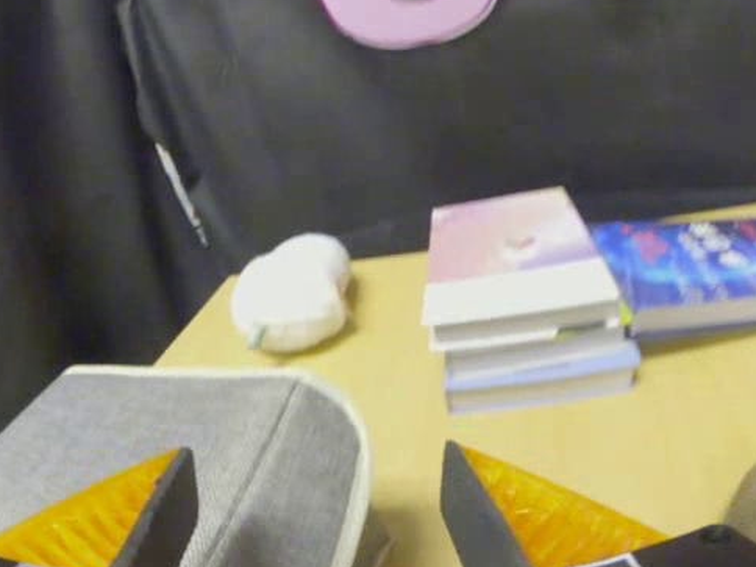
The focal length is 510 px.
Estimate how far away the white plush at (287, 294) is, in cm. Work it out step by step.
Real size ≈ 12.4 cm
Edges: (233, 294), (345, 294)
Size in the image = 345 - 233 = 112 px
Depth = focal length * real size / size in the image = 510 * 12.4 / 112 = 56.5 cm
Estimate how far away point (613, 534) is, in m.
0.083
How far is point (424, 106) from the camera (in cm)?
74.8
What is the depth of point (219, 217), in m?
0.939
